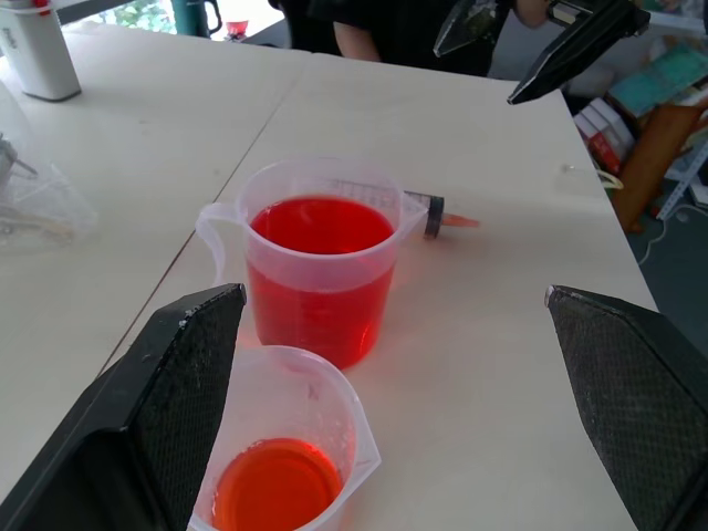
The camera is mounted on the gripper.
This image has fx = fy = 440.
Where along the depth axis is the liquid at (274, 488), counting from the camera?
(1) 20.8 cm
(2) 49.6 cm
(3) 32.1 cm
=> (1)
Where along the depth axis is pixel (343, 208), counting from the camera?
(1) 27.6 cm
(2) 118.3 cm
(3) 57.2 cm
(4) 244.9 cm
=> (1)
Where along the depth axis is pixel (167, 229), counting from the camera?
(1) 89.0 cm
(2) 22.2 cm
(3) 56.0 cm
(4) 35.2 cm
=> (4)
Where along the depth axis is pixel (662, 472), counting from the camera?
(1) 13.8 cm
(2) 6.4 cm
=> (2)
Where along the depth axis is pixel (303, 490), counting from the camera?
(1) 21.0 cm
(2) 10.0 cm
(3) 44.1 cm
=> (1)
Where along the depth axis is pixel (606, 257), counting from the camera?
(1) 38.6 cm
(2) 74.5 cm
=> (1)
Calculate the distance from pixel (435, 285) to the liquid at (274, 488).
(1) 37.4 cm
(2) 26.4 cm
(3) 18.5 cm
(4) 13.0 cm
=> (3)
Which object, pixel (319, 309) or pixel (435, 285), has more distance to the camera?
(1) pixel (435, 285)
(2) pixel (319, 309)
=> (1)
